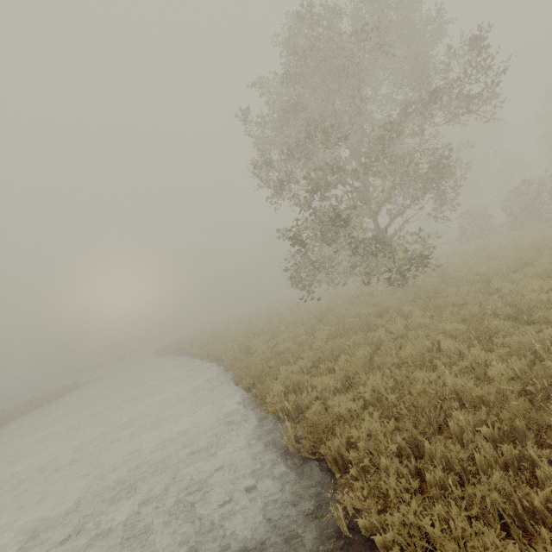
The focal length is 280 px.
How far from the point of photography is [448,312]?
771cm

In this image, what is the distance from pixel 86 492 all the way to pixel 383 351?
8012mm

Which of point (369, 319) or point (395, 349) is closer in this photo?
point (395, 349)

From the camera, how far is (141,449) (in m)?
7.97

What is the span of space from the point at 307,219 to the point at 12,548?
11972mm

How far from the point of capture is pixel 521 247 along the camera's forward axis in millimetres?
12391

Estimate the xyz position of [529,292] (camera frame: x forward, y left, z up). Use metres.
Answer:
(6.45, -5.92, -0.39)

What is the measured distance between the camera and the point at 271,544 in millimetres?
3311

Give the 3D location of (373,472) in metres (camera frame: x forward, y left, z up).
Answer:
(3.45, -1.21, -2.45)

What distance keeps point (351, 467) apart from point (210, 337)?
25.0 m

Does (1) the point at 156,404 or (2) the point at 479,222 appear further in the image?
(2) the point at 479,222

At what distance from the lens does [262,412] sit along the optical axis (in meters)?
6.94

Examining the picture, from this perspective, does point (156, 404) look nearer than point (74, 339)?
Yes

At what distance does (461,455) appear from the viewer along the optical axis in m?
3.04

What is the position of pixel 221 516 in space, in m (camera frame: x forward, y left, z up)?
(4.12, 0.82, -3.59)

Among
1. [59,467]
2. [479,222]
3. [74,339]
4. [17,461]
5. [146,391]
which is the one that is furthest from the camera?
[74,339]

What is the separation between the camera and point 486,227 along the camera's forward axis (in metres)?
23.7

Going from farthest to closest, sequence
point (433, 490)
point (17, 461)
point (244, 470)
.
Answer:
point (17, 461), point (244, 470), point (433, 490)

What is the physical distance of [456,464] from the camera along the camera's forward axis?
3.04 metres

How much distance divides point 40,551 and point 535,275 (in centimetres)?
1394

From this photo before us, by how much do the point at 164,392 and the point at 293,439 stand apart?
11.9 metres

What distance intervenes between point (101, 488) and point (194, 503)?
3.55 m
